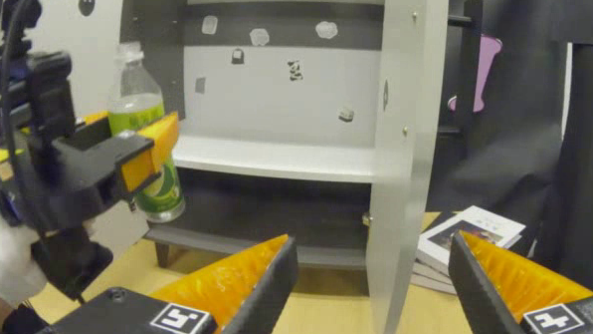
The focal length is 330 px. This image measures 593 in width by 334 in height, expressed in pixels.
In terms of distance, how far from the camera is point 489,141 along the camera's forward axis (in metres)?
0.93

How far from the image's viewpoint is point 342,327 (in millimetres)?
559

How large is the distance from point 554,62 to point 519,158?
16.20 inches

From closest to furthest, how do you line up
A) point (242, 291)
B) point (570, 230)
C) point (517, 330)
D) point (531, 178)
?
1. point (517, 330)
2. point (242, 291)
3. point (570, 230)
4. point (531, 178)

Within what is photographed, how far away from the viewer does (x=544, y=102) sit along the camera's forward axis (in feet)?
2.71

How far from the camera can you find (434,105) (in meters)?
0.20

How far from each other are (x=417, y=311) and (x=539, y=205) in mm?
800

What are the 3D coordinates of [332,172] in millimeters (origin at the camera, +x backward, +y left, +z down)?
(-509, -57, 11)

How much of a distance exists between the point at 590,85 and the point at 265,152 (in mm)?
922

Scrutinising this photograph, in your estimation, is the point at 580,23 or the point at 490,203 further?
the point at 490,203

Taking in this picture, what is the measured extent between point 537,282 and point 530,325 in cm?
3.1

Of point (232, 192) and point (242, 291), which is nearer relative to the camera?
point (242, 291)

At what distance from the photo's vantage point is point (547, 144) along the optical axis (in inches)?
34.52

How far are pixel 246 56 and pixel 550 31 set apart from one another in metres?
0.98

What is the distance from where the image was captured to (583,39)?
1.897 ft

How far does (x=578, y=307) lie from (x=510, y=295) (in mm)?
28

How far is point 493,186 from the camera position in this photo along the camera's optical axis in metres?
0.99

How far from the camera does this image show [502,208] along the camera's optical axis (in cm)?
101.7

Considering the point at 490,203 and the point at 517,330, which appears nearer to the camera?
the point at 517,330

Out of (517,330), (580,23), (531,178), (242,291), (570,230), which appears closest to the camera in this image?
(517,330)

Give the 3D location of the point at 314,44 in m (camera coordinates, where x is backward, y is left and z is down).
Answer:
(-0.690, -0.034, -0.319)

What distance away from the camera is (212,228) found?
2.308 ft

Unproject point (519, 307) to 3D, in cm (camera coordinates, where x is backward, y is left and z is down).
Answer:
(-7.7, -6.7, 5.7)
